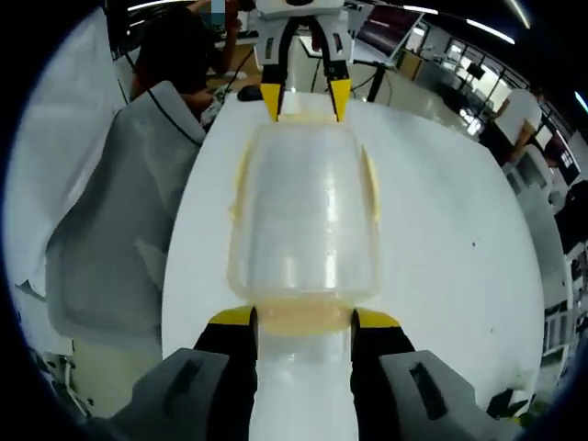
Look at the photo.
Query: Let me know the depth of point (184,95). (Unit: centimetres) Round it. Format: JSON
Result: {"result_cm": 51}
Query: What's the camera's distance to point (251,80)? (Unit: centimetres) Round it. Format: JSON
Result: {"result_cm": 66}
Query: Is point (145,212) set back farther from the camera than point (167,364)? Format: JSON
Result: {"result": true}
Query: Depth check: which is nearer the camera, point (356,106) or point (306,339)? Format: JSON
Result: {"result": "point (306,339)"}
